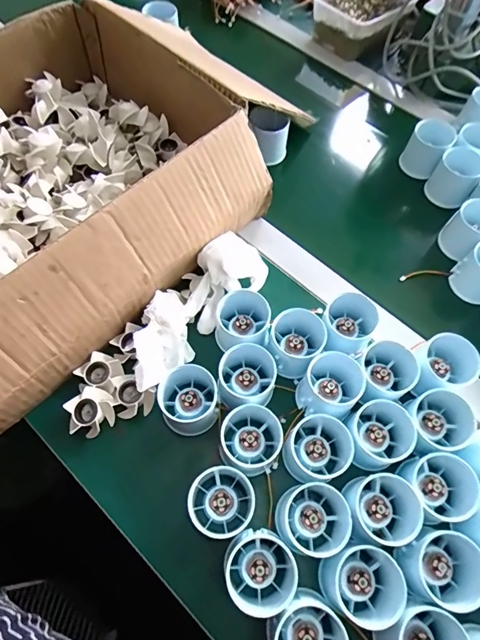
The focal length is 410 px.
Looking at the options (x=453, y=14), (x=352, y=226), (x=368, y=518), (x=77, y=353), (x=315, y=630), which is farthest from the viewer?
(x=352, y=226)

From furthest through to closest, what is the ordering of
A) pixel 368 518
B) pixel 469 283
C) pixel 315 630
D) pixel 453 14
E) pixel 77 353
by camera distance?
pixel 453 14 > pixel 469 283 > pixel 77 353 > pixel 368 518 > pixel 315 630

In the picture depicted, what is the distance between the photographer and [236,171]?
423 mm

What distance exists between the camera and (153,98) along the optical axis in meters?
0.496

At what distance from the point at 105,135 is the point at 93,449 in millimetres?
345

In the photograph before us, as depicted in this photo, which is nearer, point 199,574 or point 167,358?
point 199,574

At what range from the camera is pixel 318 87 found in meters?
0.749

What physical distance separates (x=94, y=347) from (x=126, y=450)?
10.3 cm

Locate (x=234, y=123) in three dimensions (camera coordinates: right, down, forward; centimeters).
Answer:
(-0.6, -19.4, 40.6)

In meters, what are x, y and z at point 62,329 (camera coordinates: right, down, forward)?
(-0.153, 0.008, 0.356)

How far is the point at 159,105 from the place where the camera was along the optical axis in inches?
19.62

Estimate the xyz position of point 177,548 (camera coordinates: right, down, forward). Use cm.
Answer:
(-5.3, 19.6, 35.4)

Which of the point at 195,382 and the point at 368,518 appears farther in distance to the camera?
the point at 195,382

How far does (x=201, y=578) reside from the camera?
1.103 ft

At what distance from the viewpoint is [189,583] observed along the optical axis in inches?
13.33

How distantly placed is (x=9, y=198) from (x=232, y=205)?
0.827ft

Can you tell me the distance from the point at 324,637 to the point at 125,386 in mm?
262

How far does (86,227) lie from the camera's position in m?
0.339

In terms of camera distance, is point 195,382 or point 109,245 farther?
point 195,382

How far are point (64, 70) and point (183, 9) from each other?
0.587 metres

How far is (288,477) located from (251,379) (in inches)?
3.67

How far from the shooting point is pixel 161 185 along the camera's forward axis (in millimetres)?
375

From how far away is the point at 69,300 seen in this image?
35.3 centimetres
